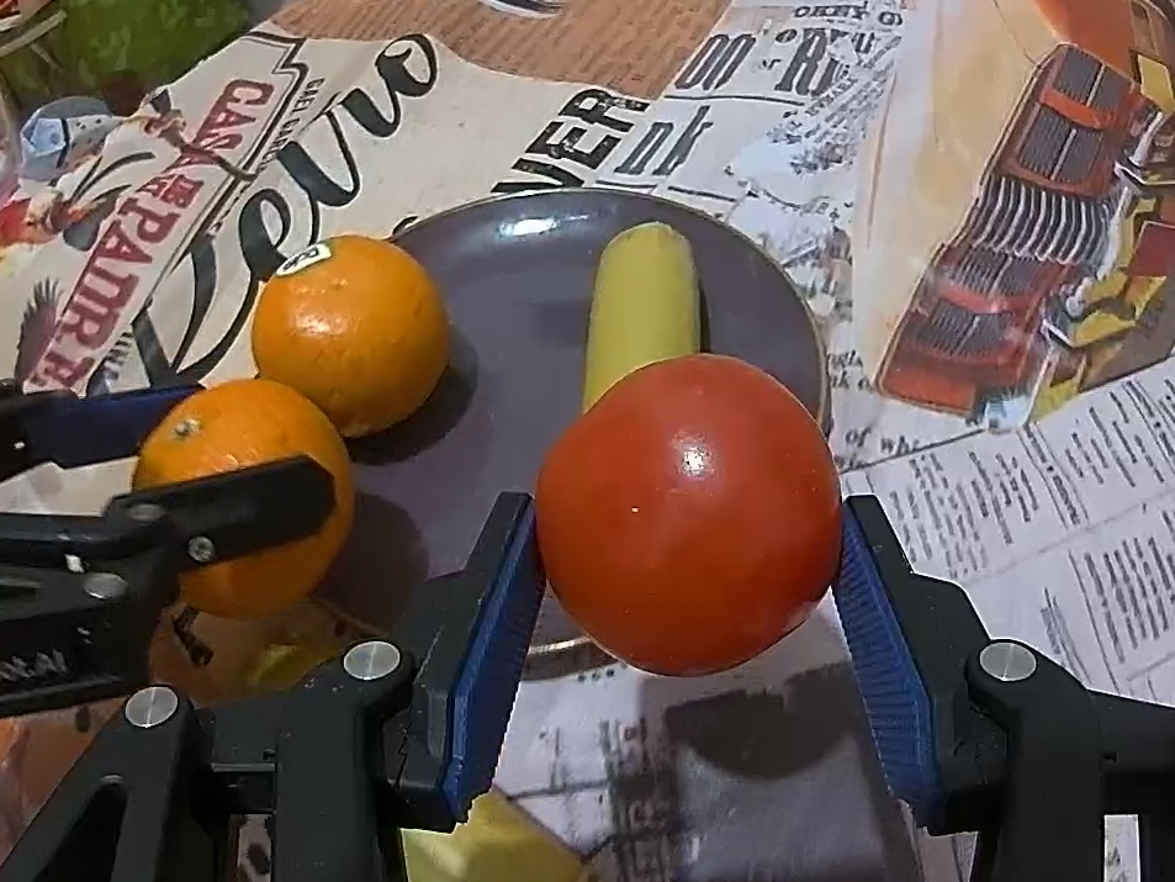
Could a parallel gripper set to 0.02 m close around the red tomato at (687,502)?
no
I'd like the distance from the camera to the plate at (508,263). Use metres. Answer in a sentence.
The camera is 0.296 m from the plate at (508,263).
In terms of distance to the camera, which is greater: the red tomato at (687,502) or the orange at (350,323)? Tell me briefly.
Probably the orange.
